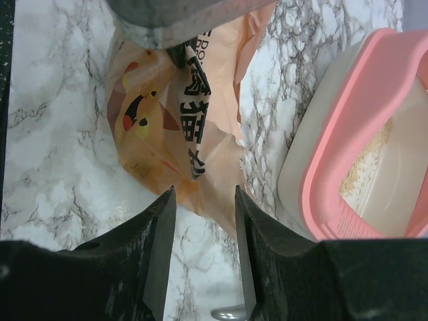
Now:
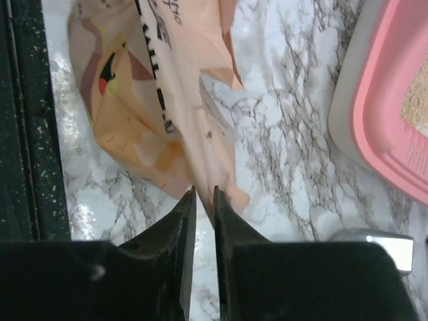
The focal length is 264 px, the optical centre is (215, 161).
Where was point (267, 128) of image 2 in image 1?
hidden
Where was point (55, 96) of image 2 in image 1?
[10, 119]
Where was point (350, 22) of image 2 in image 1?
[306, 97]
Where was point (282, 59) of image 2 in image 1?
[248, 119]
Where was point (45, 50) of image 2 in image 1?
[7, 66]
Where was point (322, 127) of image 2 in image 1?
[272, 185]
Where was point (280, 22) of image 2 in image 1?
[251, 86]
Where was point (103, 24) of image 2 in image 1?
moved
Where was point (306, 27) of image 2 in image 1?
[272, 94]
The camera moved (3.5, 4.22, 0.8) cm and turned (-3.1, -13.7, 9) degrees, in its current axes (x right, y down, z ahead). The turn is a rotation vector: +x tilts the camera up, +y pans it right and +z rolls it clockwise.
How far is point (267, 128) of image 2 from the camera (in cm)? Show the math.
Match in image 1: hidden, so can't triangulate
Depth by eye ≈ 35.1 cm
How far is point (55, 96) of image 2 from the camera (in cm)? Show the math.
Match in image 1: (10, 119)
Lens distortion: small
With the camera's turn undone = (10, 119) rotated by (3.1, 13.7, -9) degrees = (91, 135)
Parallax in y = 135 − 96 = 39 px
Pixels from centre = 135 − 161 = -26 px
Depth = (focal length × move down − pixels from centre × move ahead) / parallax = (264 × 4.22 − (-26) × 0.8) / 39 = (1114.08 − (-20.8)) / 39 = 1134.88 / 39 = 29.1 cm
